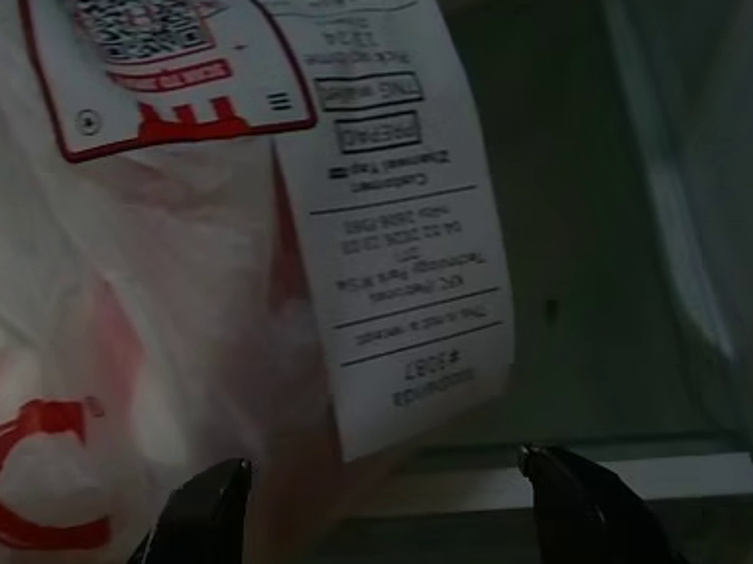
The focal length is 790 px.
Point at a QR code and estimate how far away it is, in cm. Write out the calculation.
Location: (136, 22)
Edges: (86, 31), (196, 9)
Apparent size = √((196 − 86)² + (31 − 9)²) = 112 px
Real size ≈ 2.5 cm
Depth = focal length × real size / apparent size = 790 × 2.5 / 112 = 17.6 cm
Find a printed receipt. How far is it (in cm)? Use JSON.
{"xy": [394, 213], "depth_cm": 18.6}
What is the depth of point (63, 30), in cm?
16.3
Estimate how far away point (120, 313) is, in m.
0.163
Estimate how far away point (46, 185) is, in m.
0.163
